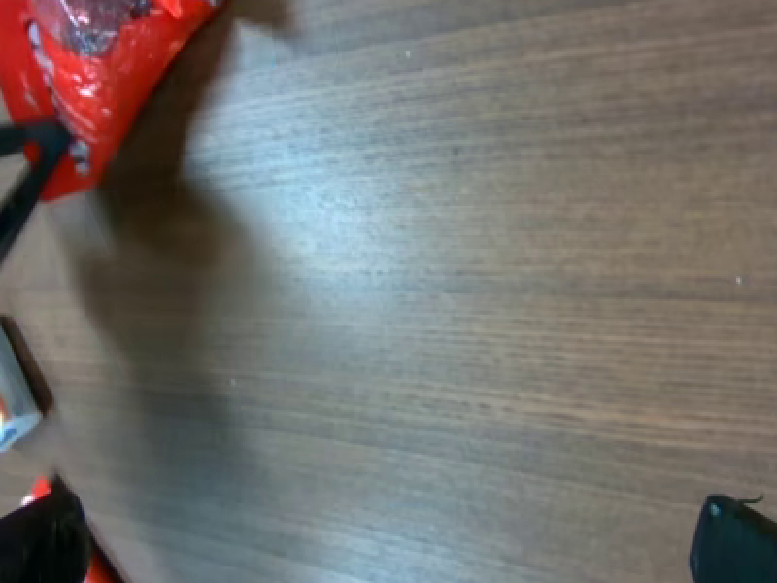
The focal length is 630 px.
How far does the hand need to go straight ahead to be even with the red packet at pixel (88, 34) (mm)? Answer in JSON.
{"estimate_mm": 222}

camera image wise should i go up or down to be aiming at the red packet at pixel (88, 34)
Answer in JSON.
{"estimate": "up"}

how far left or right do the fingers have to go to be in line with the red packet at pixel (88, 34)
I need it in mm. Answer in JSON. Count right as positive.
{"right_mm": -133}

